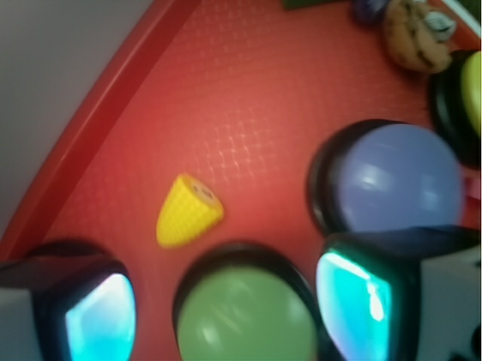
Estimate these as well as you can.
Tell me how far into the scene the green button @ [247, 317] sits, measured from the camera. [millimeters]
125 millimeters
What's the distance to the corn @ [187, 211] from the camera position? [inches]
5.4 inches
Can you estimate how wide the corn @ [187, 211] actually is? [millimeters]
29 millimeters
